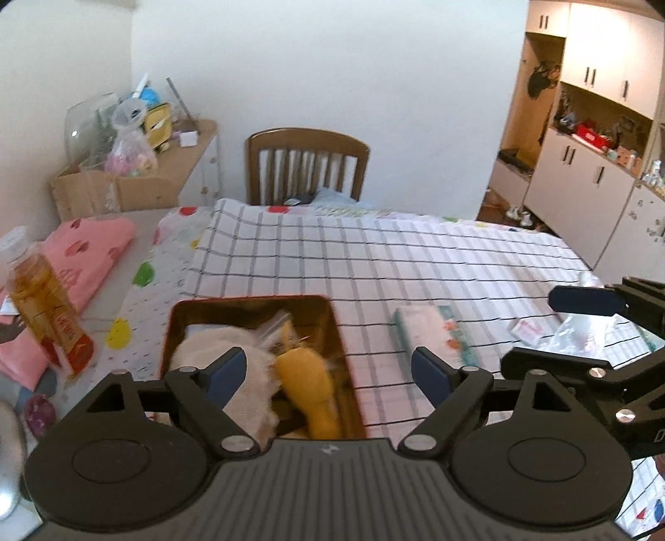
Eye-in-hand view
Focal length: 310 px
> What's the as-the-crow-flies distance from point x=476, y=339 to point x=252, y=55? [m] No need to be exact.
1.15 metres.
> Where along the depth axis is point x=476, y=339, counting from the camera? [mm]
412 millimetres.
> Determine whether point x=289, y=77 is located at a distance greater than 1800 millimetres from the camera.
No.
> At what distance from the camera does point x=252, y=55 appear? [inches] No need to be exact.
36 inches.
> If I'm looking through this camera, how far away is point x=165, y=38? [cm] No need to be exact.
77 centimetres.
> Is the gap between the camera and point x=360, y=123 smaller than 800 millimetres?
No.
